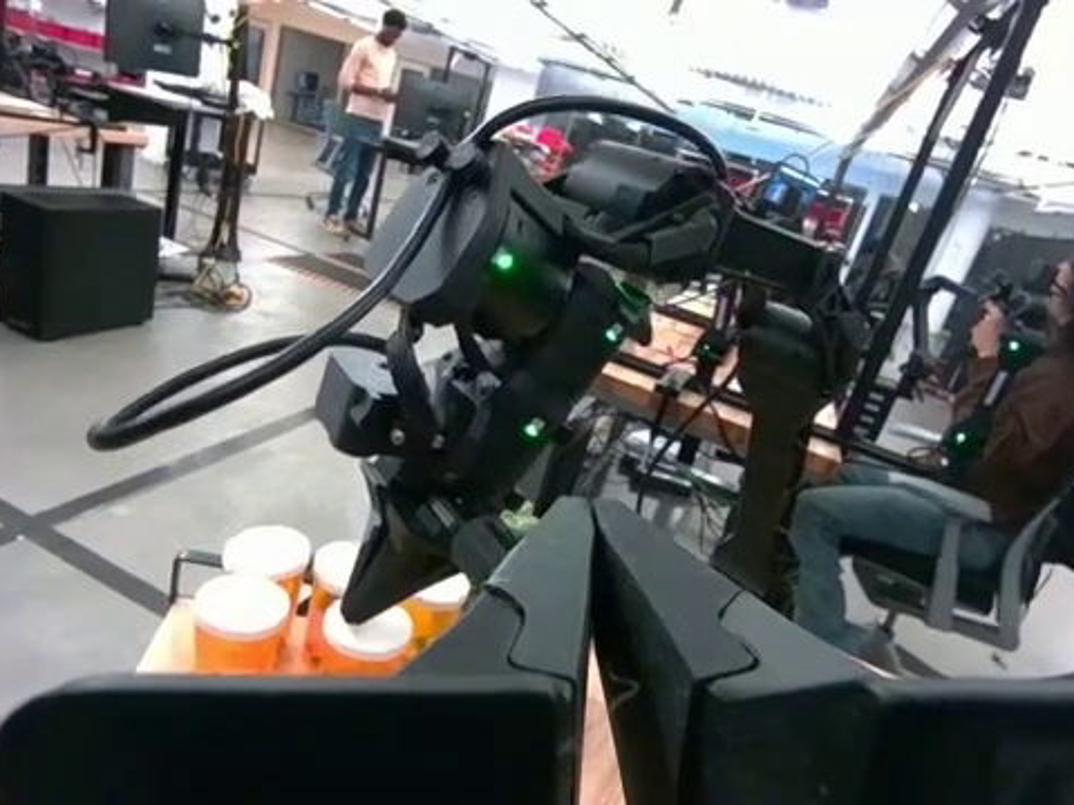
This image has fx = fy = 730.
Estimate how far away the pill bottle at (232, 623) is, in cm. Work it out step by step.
Physical size ≈ 4.3 cm
Opposite edges: (195, 623), (287, 623)
Apparent size = 287 − 195 = 92 px
Distance from the camera = focal length × physical size ÷ apparent size = 730 × 4.3 ÷ 92 = 34.1 cm
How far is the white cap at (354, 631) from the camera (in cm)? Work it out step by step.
Physical size ≈ 4.7 cm
Opposite edges: (323, 629), (410, 636)
Apparent size = √((410 − 323)² + (636 − 629)²) = 87 px
Distance from the camera = focal length × physical size ÷ apparent size = 730 × 4.7 ÷ 87 = 39.4 cm
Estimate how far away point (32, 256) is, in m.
2.915
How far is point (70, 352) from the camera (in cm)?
301.5
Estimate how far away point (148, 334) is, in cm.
337.0
